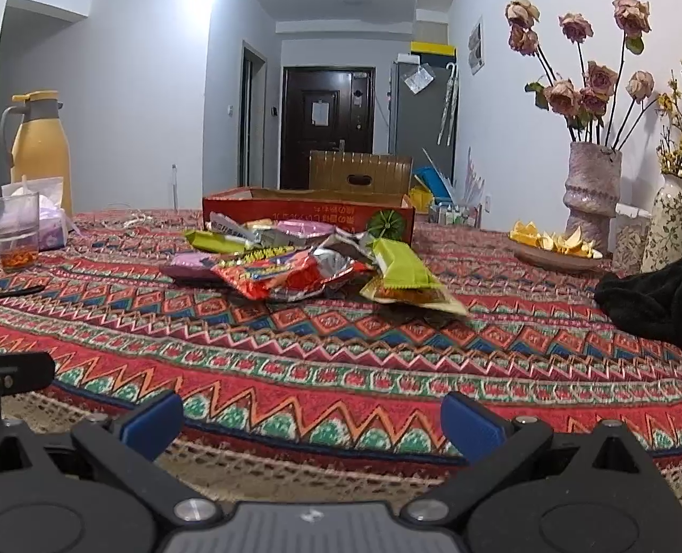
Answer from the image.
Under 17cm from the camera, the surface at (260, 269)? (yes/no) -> no
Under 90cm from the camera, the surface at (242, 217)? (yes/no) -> yes
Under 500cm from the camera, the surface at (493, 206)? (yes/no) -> yes
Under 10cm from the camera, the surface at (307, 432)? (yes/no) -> no
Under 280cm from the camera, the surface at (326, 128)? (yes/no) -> no
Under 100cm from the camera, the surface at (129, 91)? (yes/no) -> no
